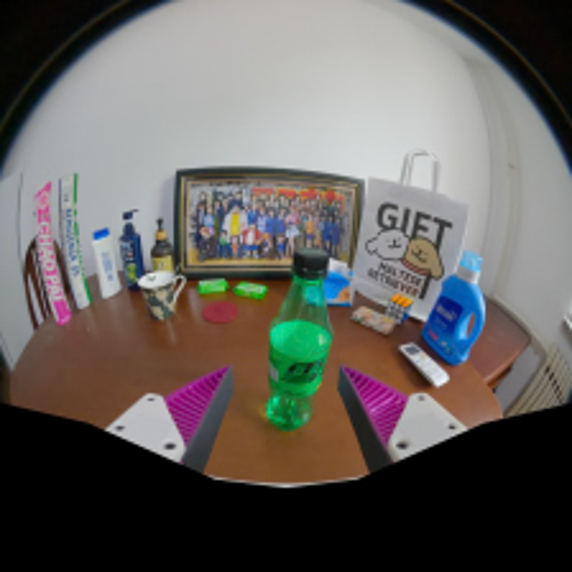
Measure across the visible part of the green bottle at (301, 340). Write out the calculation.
Actual size ≈ 5.6 cm
Endpoints: (272, 339), (330, 342)
Size in the image = √((330 - 272)² + (342 - 339)²) = 58 px
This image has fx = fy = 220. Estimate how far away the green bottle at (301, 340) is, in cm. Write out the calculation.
Distance from the camera = focal length × actual size / size in the image = 220 × 5.6 / 58 = 21.2 cm
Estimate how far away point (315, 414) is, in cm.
29.3
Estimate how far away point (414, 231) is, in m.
0.500
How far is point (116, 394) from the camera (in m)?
0.257
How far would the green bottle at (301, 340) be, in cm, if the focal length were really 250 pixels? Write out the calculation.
Distance from the camera = focal length × actual size / size in the image = 250 × 5.6 / 58 = 24.1 cm
